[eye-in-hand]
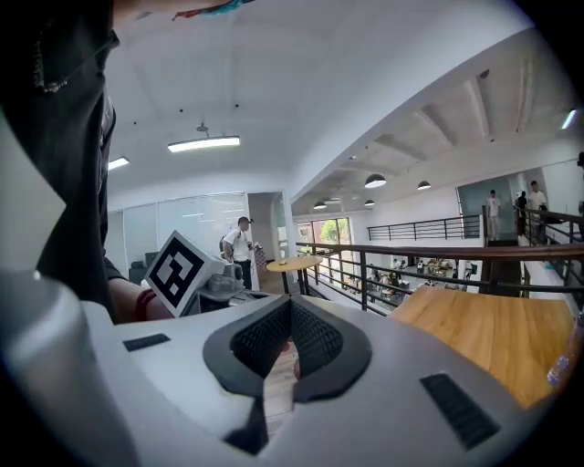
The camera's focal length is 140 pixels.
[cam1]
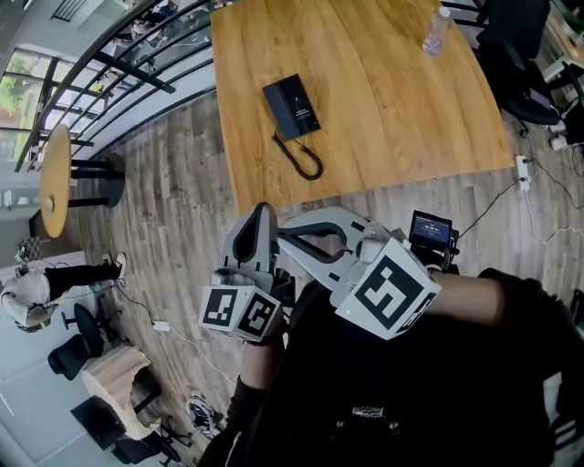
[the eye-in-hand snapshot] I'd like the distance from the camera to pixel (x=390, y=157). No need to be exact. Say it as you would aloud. four hundred two centimetres
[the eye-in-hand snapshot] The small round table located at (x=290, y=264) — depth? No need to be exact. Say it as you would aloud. two hundred twenty-one centimetres
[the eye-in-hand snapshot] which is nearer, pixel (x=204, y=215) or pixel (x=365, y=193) pixel (x=204, y=215)
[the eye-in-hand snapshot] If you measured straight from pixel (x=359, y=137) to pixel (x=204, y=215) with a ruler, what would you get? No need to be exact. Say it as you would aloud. three hundred twenty-two centimetres
